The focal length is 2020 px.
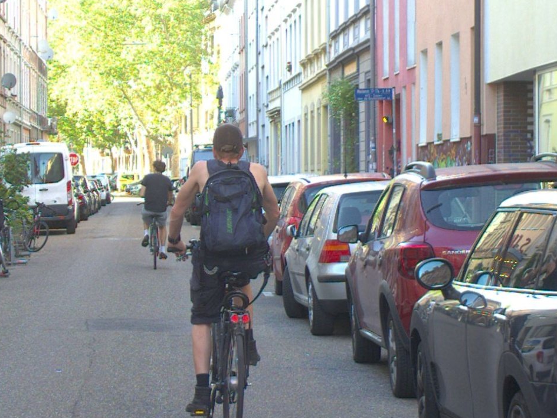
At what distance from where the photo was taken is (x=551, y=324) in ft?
27.1

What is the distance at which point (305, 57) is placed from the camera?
7847cm

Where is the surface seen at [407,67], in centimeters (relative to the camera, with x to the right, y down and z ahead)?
(295, -323, 4643)

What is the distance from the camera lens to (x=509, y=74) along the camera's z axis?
31235 millimetres

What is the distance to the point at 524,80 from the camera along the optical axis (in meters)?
31.1

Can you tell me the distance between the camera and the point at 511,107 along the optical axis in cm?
3175

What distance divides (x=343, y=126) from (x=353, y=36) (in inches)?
188

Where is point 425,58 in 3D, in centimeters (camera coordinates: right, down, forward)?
(306, -312, 4244)

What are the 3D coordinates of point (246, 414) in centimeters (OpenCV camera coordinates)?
(-18, 113, 1123)

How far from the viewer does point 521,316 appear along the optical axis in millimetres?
8875

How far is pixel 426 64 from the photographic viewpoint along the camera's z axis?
139 feet

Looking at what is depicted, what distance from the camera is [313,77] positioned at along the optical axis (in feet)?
243

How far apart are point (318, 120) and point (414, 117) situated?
26.0 m

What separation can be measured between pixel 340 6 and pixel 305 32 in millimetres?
13890

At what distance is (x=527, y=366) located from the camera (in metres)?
8.34
